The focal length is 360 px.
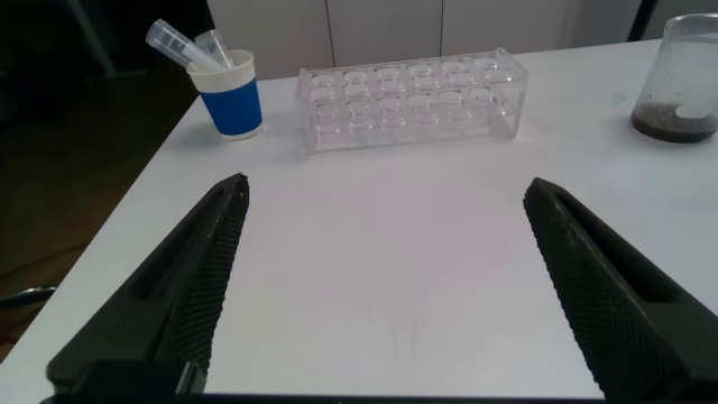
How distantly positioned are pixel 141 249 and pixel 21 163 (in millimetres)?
2517

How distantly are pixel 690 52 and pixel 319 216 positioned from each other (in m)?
0.37

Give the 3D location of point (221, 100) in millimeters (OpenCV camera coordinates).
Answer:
(-153, -118, 424)

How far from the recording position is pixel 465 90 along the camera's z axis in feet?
1.22

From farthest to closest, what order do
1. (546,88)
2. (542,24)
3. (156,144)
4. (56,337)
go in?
1. (156,144)
2. (542,24)
3. (546,88)
4. (56,337)

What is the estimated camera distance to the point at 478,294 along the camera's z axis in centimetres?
26.1

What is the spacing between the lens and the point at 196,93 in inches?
101.71

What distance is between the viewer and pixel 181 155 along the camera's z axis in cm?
45.1

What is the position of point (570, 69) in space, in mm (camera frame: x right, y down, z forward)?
(320, -194, 529)

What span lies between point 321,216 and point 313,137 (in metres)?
0.11

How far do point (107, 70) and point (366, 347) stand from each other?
12.253ft

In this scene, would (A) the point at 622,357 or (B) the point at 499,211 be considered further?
(B) the point at 499,211

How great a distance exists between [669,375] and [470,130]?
0.38 m

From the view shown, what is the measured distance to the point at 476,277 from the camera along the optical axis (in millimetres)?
271

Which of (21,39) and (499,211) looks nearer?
(499,211)

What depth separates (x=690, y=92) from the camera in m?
0.34

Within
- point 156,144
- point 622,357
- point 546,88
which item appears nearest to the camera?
point 622,357

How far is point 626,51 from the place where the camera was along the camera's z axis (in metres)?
0.55

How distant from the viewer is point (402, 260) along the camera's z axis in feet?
0.95

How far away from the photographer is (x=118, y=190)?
1812 millimetres

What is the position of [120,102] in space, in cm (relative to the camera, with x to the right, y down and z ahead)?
(-168.4, -71.5, 261.5)

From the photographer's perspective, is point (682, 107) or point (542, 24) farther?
point (542, 24)

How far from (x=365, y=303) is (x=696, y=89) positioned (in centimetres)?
36.6
